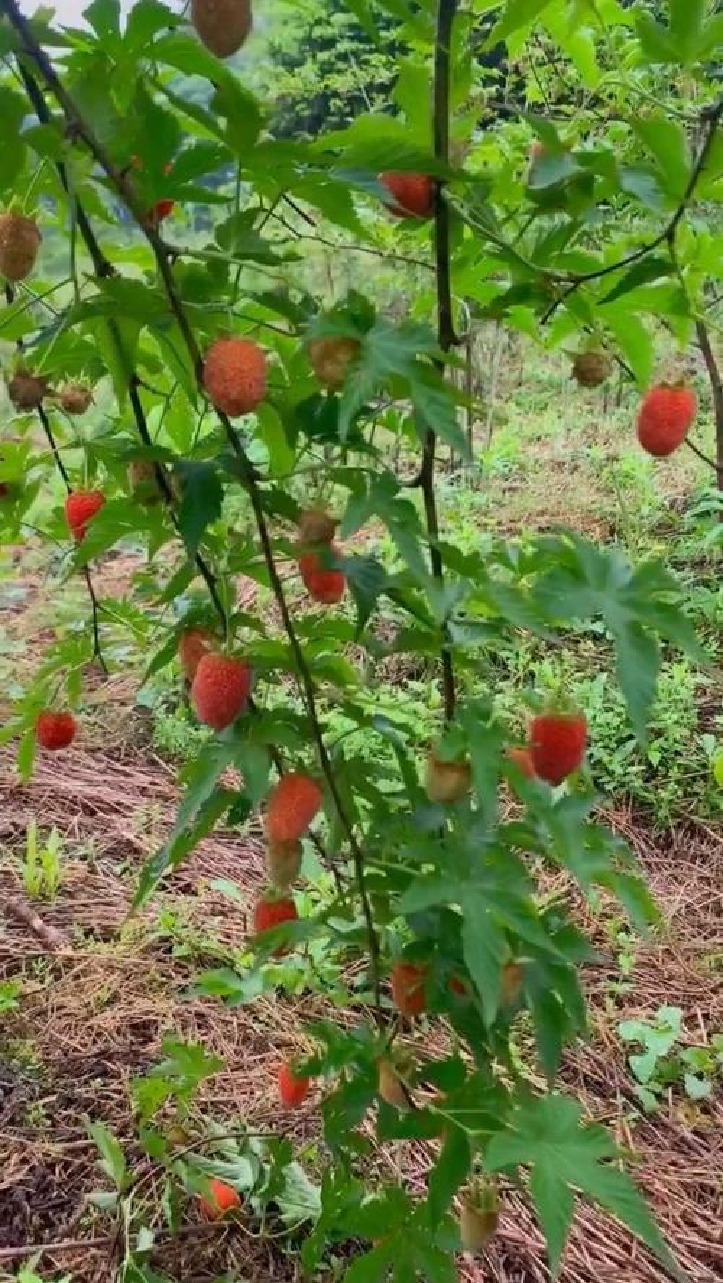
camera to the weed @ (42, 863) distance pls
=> That's 95.0 centimetres.
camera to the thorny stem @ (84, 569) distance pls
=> That's 60.2 centimetres.
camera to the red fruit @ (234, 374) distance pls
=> That's 45.7 centimetres.
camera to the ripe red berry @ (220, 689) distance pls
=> That's 49.2 centimetres.
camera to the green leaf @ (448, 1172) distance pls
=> That's 50.1 centimetres.
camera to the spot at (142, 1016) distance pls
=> That's 82.9 centimetres.
